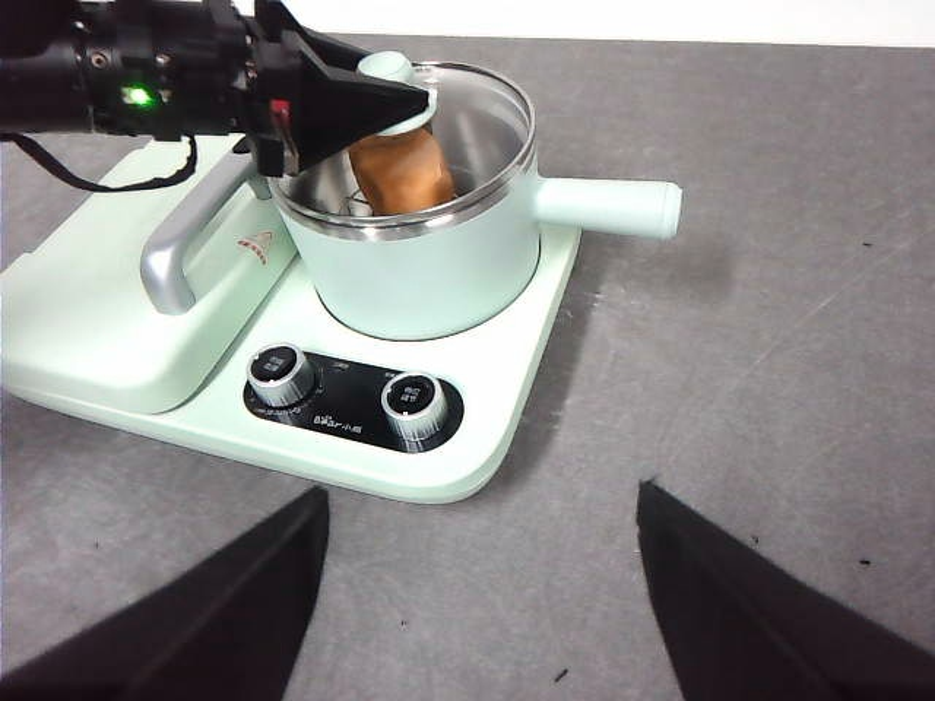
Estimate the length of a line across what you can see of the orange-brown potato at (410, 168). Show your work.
True size ≈ 5.3 cm
Edge pixels: (359, 185), (445, 157)
Size in pixels = √((445 − 359)² + (185 − 157)²) = 90 px
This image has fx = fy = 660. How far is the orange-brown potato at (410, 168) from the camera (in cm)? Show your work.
Depth = focal length × true size ÷ size in pixels = 660 × 5.3 ÷ 90 = 38.9 cm
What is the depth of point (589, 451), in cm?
39.9
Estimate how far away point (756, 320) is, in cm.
44.5
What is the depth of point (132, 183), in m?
0.493
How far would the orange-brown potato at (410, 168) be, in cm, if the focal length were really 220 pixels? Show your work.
Depth = focal length × true size ÷ size in pixels = 220 × 5.3 ÷ 90 = 13.0 cm
